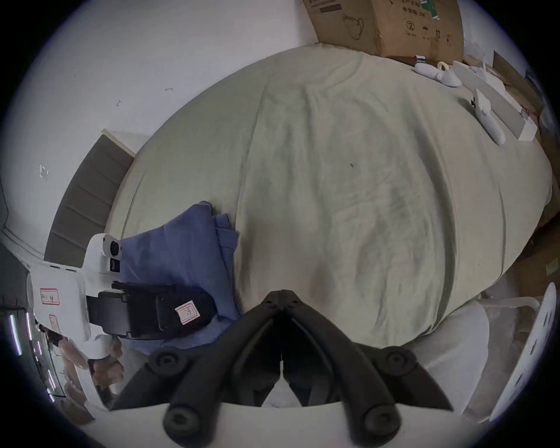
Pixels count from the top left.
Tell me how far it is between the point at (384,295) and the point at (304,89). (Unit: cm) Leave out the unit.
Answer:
37.5
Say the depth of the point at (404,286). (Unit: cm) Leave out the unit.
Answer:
10.6
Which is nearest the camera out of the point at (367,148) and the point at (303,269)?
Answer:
point at (303,269)
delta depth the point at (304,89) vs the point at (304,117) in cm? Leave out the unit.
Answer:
4.5
